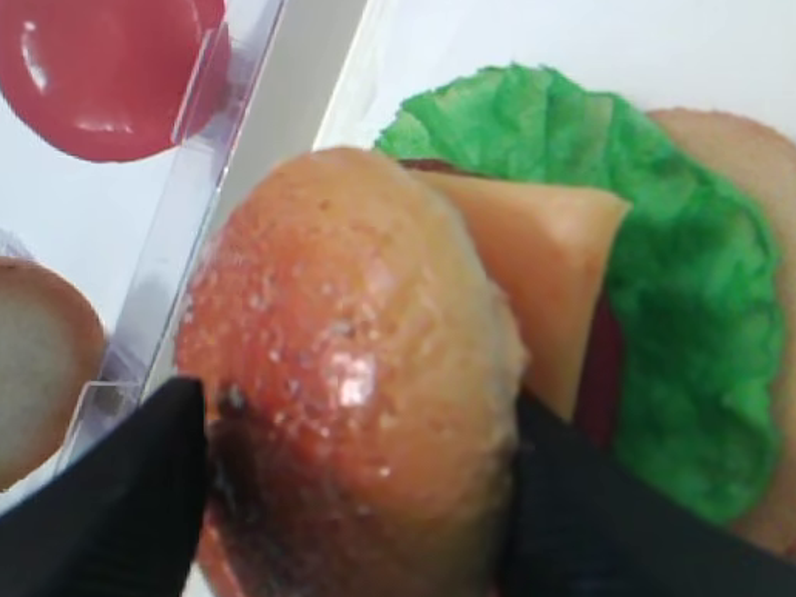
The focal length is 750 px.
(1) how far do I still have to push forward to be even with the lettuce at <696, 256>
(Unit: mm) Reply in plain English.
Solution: The forward offset of the lettuce at <696, 256> from the gripper's fingertips along the approach axis is 24 millimetres.
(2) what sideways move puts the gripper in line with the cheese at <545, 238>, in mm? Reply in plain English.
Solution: The left/right displacement of the cheese at <545, 238> relative to the tool tip is 32 millimetres right.
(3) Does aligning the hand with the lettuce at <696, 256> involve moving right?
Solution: Yes.
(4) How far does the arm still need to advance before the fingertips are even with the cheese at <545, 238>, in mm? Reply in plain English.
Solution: In the gripper's forward direction, the gap from the tips to the cheese at <545, 238> measures 8 millimetres.
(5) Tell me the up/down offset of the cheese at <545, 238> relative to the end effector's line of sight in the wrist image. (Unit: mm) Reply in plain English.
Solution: According to the wrist camera, the cheese at <545, 238> sits relative to the claw's center line at 30 millimetres up.
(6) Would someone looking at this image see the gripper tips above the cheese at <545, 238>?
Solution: No.
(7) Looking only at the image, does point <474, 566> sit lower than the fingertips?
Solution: Yes.
